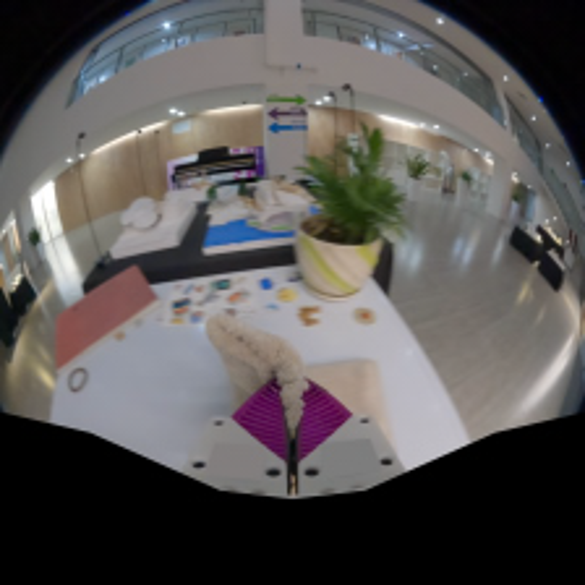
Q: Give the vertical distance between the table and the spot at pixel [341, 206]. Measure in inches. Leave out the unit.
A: 8.2
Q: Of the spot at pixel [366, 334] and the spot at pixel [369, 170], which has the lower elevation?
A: spot at pixel [366, 334]
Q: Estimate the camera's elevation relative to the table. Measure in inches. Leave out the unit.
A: 13.0
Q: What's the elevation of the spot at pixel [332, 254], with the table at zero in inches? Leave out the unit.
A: 5.1
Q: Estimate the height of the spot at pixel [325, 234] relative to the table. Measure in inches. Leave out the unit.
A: 4.9
